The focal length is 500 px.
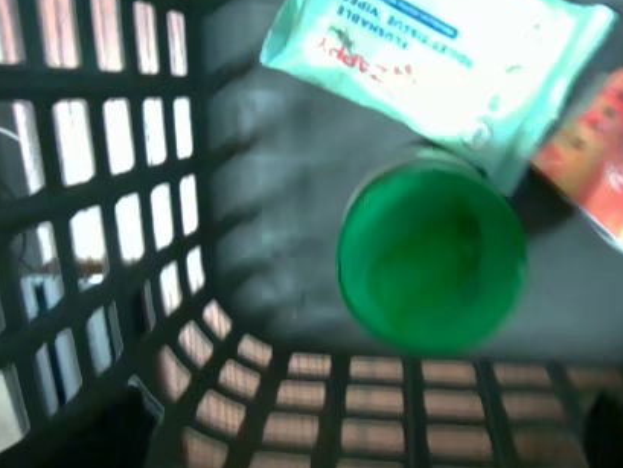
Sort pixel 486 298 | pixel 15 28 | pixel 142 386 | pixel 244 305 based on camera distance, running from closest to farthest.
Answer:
pixel 15 28 → pixel 486 298 → pixel 142 386 → pixel 244 305

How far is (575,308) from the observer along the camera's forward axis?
24.3 cm

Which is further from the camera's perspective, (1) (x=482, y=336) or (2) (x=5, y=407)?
(1) (x=482, y=336)

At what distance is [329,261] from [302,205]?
0.033m

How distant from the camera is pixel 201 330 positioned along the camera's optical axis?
240 mm

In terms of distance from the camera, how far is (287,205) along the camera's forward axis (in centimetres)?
25.6

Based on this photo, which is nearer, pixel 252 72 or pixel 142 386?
pixel 142 386

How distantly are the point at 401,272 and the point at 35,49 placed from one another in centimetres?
12.6

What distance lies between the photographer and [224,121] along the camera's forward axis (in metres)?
0.245

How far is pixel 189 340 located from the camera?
0.229 meters

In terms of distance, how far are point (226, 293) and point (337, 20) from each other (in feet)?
0.470

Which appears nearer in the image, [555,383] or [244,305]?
[555,383]

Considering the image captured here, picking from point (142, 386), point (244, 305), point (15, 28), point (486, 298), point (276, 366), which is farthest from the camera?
point (244, 305)

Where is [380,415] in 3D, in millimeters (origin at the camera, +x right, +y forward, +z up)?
(31, 215, -80)

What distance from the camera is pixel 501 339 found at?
251 millimetres

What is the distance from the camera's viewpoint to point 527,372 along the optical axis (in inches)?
9.27

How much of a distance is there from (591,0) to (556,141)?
0.066 meters

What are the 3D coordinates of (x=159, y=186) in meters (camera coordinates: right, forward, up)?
(-0.062, 0.211, 0.019)

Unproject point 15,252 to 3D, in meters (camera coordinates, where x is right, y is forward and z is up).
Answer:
(-0.081, 0.145, -0.005)

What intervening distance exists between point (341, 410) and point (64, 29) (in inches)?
6.95

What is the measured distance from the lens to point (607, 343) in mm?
243

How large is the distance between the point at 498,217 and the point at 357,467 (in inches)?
4.34

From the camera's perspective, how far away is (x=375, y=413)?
216mm
